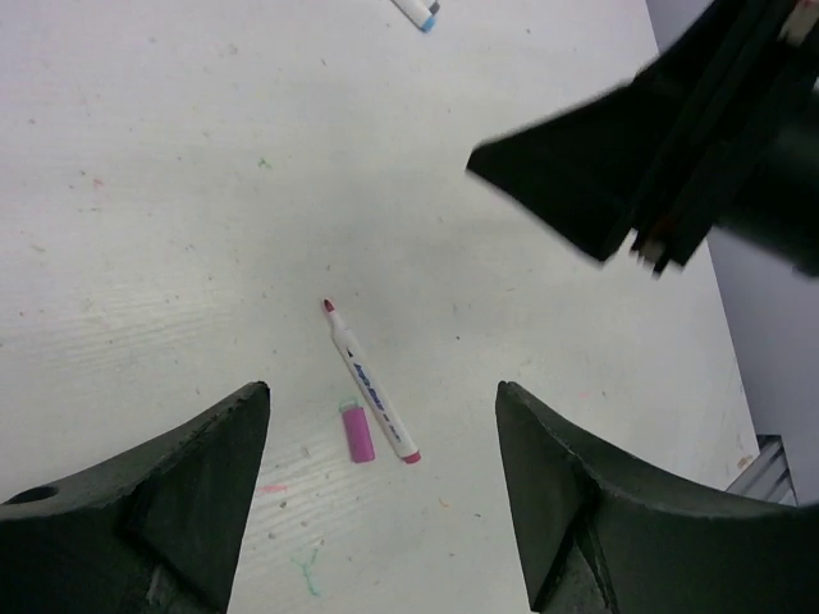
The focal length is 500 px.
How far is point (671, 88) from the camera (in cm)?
17.4
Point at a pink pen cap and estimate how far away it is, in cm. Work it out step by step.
Location: (353, 416)
Edges: (350, 401), (364, 462)
Size in the image = √((364 − 350)² + (462 − 401)²) = 63 px
Physical size ≈ 3.6 cm
Depth = focal length × physical size / size in the image = 500 × 3.6 / 63 = 28.6 cm
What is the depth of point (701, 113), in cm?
16.7
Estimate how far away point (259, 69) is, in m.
0.29
